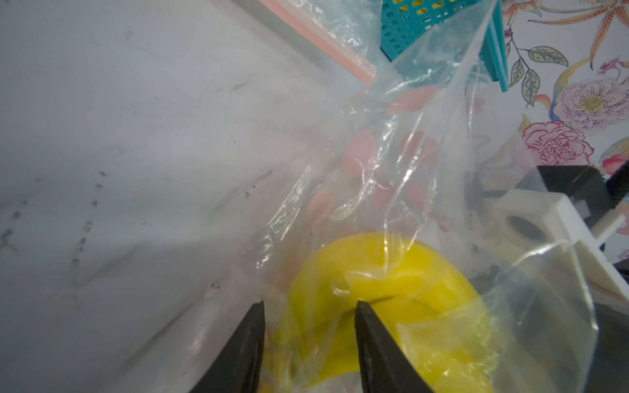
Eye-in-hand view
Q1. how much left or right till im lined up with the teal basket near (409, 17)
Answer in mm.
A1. 97mm right

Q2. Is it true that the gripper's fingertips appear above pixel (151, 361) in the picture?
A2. yes

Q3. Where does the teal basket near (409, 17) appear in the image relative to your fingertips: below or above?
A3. above

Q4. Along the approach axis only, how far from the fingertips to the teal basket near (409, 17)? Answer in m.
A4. 0.204m

